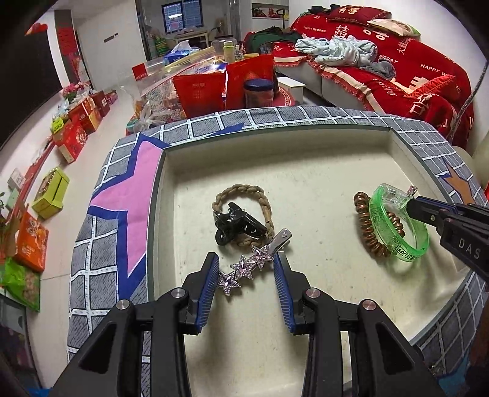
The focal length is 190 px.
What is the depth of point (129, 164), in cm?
20.6
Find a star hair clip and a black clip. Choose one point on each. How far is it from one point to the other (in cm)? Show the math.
Star hair clip: at (262, 255), depth: about 12.8 cm
Black clip: at (233, 223), depth: about 12.8 cm
Difference in the image plane: about 3.0 cm
Depth difference = 12.8 - 12.8 = 0.0 cm
Distance = sqrt(difference in the image plane^2 + depth difference^2) = sqrt(3.0^2 + 0.0^2) = 3.0 cm
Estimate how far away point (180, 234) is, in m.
0.15
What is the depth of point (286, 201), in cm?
16.1
